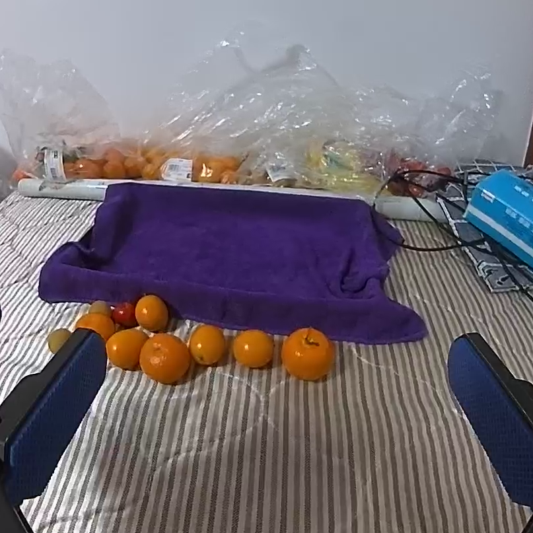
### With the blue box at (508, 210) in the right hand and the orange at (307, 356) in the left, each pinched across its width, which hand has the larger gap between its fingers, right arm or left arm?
Right arm

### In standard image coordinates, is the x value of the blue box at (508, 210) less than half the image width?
No

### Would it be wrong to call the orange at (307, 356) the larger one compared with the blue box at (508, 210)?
Yes

